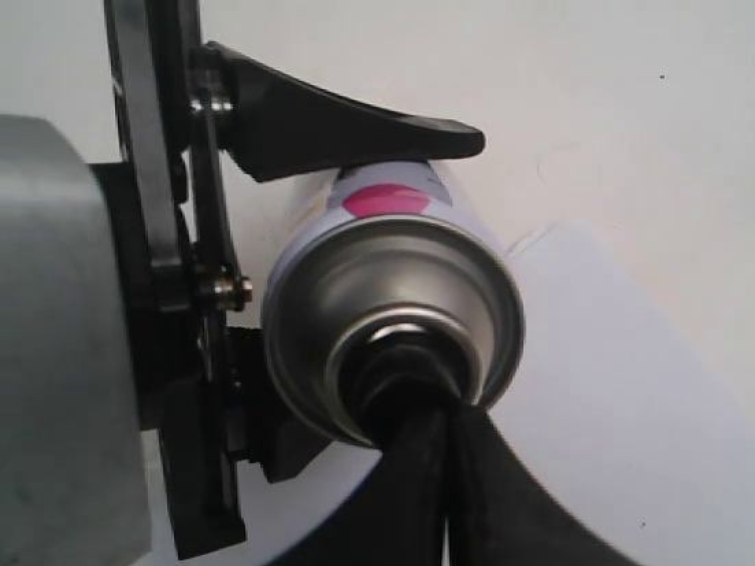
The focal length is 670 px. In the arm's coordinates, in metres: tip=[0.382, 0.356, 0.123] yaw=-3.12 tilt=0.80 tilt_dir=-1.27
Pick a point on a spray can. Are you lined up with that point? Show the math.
Spray can: pixel (398, 300)
Spot straight below the gripper: (538, 544)
Error right in the picture ≈ -0.012 m
Error up in the picture ≈ 0.040 m
Picture right, in the arm's axes = (cos(yaw), sin(yaw)) = (cos(-3.12), sin(-3.12)) = (-1.000, -0.022)
Picture up, in the arm's axes = (-sin(yaw), cos(yaw)) = (0.022, -1.000)
Move = error right * picture right + error up * picture up = -0.012 * (-1.000, -0.022) + 0.040 * (0.022, -1.000) = (0.013, -0.040) m
New position = tip + move = (0.382, 0.356) + (0.013, -0.040) = (0.395, 0.316) m
Length of the move = sqrt(0.013^2 + (-0.040)^2) = 0.042 m
Lined up (within 0.02 m)? 0.042 >= 0.02, so no
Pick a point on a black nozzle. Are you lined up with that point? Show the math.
Black nozzle: pixel (389, 369)
Spot straight below the gripper: (538, 544)
Error right in the picture ≈ -0.012 m
Error up in the picture ≈ 0.024 m
Picture right, in the arm's axes = (cos(yaw), sin(yaw)) = (cos(-3.12), sin(-3.12)) = (-1.000, -0.022)
Picture up, in the arm's axes = (-sin(yaw), cos(yaw)) = (0.022, -1.000)
Move = error right * picture right + error up * picture up = -0.012 * (-1.000, -0.022) + 0.024 * (0.022, -1.000) = (0.013, -0.024) m
New position = tip + move = (0.382, 0.356) + (0.013, -0.024) = (0.395, 0.332) m
Length of the move = sqrt(0.013^2 + (-0.024)^2) = 0.027 m
Lined up (within 0.02 m)? 0.027 >= 0.02, so no
